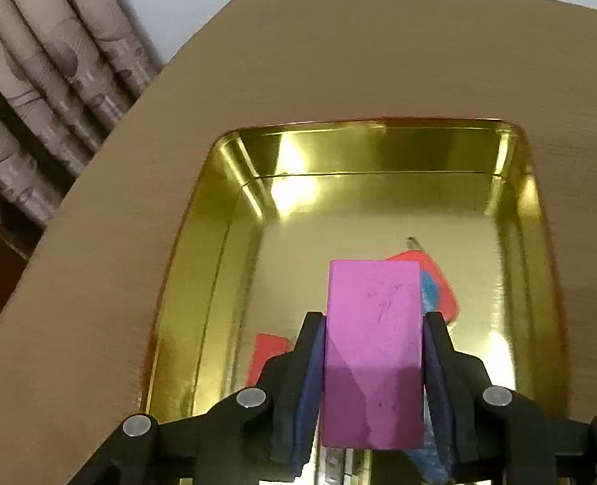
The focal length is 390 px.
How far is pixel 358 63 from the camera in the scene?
12.87 inches

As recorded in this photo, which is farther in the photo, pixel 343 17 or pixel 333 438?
pixel 343 17

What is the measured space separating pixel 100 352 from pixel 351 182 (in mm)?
219

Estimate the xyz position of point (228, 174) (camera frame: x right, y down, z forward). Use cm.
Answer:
(-4.4, -4.1, 23.5)

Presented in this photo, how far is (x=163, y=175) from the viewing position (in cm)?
32.1

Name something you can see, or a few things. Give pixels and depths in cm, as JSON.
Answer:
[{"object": "red tape measure", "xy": [444, 288], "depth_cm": 17.9}, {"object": "gold tin tray", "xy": [370, 168], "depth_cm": 24.1}, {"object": "silver bar", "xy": [334, 483], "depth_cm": 13.7}, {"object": "pink block", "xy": [374, 344], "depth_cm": 11.0}]

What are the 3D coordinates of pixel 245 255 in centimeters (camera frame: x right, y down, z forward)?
(-3.3, 0.8, 24.3)

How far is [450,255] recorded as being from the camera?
20.9 cm

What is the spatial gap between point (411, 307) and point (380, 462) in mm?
107

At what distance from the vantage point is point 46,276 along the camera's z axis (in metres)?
0.31

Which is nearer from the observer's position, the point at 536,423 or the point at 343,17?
the point at 536,423

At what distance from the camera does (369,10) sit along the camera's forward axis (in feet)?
1.23

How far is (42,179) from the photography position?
2.067ft

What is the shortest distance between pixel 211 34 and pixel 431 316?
465 mm

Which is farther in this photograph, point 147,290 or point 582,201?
point 147,290

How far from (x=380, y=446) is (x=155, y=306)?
0.662 ft

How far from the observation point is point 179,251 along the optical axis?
0.19 m

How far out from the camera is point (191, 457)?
0.235ft
